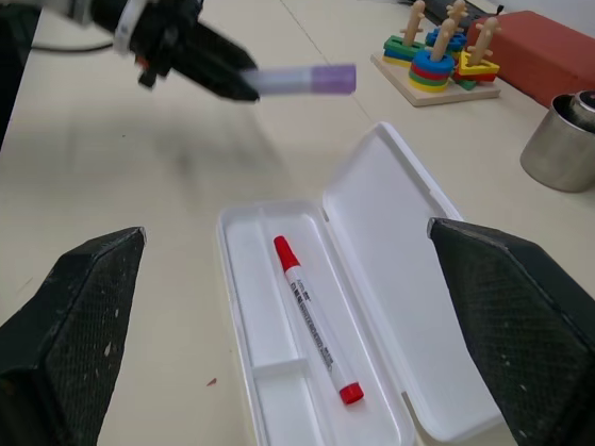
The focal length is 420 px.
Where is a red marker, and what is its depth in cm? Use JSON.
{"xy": [343, 379], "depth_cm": 25.7}
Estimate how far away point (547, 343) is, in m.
0.063
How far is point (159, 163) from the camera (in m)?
0.409
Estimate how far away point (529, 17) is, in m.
0.609
